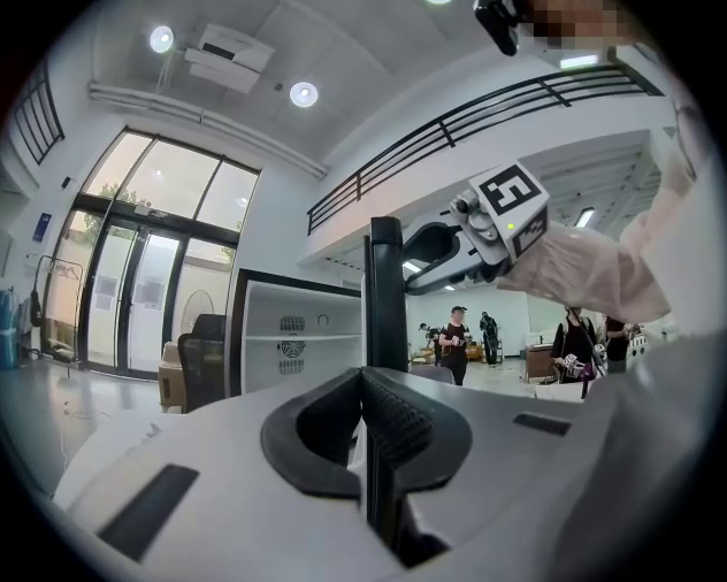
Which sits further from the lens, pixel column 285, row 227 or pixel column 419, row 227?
Looks like pixel column 285, row 227.
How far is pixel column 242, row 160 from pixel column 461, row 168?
The distance is about 4.40 m.
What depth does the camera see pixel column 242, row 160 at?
Depth: 2.85 m.
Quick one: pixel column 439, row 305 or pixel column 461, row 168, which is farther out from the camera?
Pixel column 439, row 305.
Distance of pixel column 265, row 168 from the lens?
3.12 m, roughly.
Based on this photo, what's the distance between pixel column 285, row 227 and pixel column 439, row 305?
Looks like 6.01 m.
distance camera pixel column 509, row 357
I'd estimate 4.71 m.
